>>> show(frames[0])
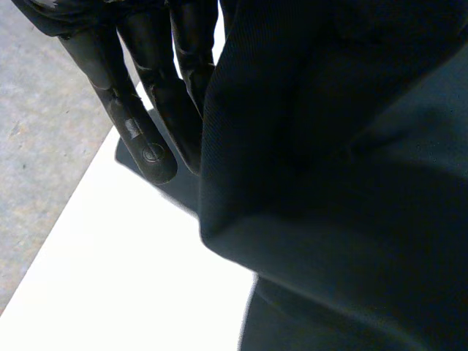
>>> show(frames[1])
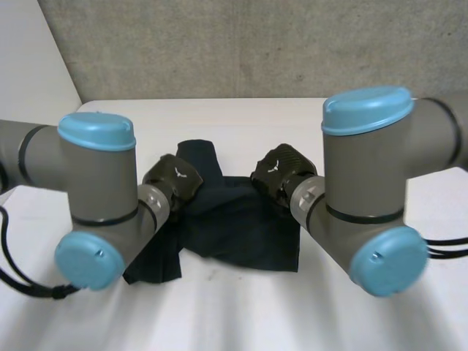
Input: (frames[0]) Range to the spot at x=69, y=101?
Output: 567 millimetres
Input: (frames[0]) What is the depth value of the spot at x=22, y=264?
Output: 564 millimetres
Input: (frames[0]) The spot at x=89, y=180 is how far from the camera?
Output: 559 millimetres
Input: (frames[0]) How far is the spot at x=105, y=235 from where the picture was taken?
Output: 437 millimetres
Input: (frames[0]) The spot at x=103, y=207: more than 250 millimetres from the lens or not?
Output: Yes
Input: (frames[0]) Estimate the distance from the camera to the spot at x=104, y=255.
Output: 415 millimetres
